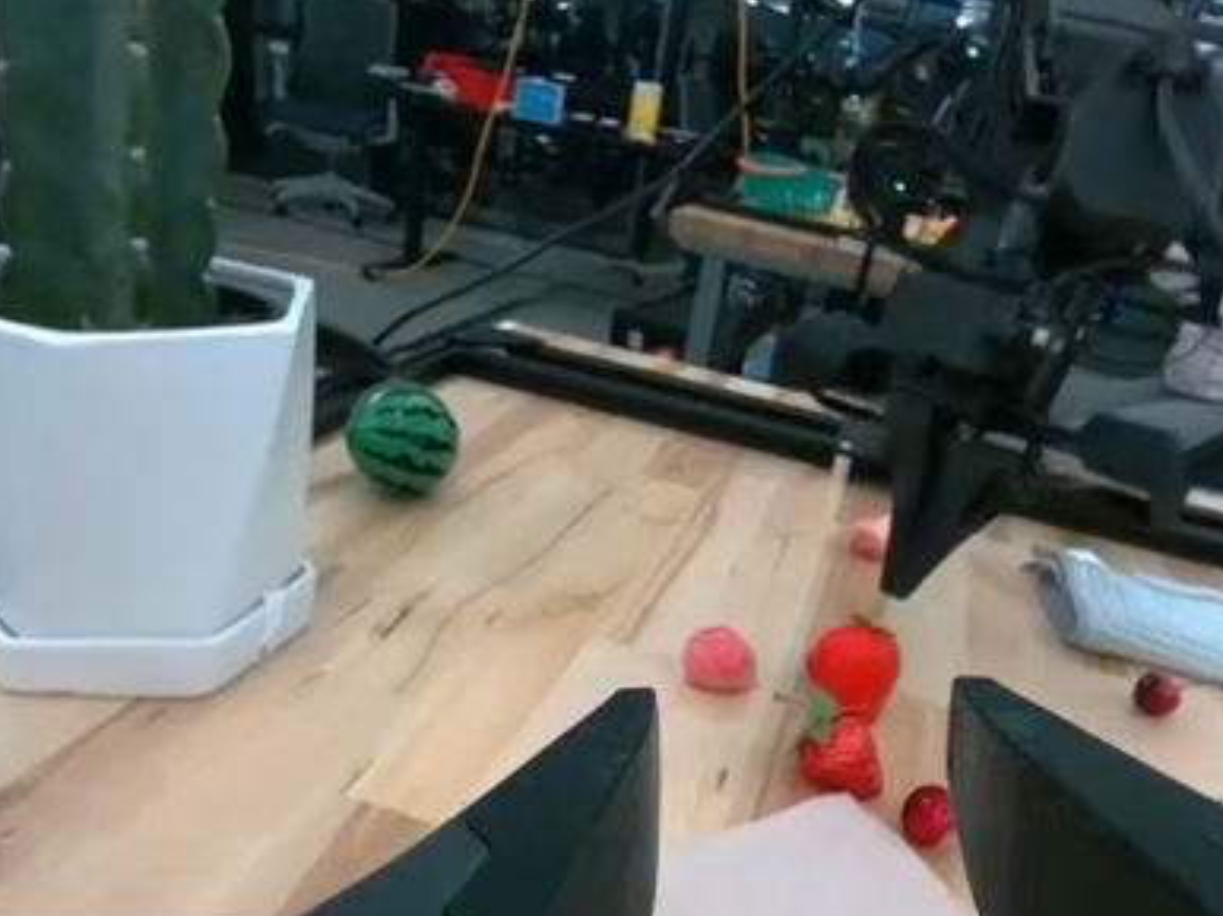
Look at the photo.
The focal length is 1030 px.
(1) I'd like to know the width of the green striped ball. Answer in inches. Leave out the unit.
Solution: 2.4
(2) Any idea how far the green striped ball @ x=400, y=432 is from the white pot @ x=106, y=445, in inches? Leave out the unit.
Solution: 9.2
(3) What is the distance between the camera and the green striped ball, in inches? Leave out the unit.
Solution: 22.0
